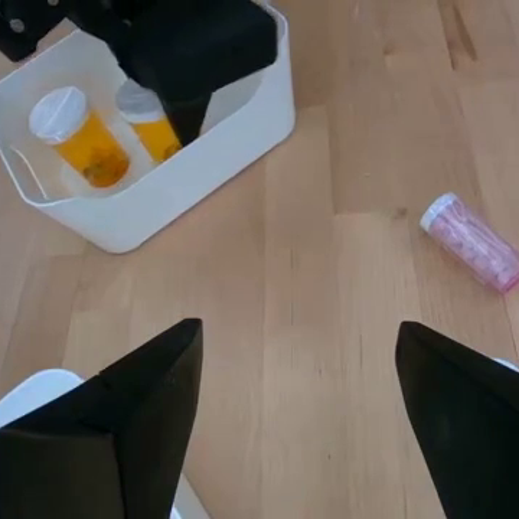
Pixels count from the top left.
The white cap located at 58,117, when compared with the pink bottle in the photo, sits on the left.
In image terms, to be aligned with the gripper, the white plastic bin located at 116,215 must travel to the right.
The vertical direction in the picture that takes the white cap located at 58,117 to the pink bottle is down.
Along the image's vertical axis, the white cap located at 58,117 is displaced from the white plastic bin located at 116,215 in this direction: up.
